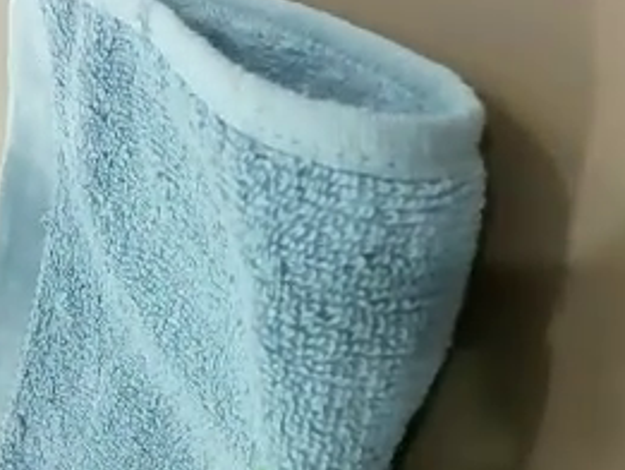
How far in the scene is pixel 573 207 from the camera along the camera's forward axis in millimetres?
119

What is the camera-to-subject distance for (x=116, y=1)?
0.565ft

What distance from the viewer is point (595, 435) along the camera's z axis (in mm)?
126

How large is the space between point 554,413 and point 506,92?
5.0 cm

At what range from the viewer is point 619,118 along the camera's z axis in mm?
109

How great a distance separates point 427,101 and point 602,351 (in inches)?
1.77

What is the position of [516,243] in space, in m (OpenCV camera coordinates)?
(0.031, 0.001, 0.130)

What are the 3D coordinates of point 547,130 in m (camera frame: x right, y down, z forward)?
(0.033, -0.015, 0.119)

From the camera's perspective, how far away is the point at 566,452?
13.1 cm

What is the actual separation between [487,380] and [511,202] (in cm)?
3.3

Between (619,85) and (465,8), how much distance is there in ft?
0.094

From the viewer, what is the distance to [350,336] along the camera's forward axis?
0.388 feet

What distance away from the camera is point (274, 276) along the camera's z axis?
12.1 centimetres

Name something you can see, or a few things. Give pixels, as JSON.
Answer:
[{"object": "towel", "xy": [214, 281]}]

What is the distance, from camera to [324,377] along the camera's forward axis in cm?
12.0
